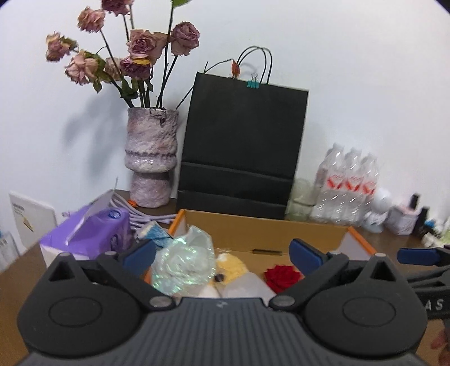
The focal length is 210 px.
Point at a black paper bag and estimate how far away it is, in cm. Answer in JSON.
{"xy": [242, 149], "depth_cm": 44.5}
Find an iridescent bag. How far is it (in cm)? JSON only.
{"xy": [183, 263], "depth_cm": 18.7}
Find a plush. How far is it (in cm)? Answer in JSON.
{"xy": [231, 265], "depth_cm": 26.2}
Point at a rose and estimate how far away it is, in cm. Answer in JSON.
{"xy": [283, 276], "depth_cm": 27.9}
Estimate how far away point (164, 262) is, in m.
0.185
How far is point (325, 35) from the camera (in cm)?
43.1
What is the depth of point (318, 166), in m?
0.559
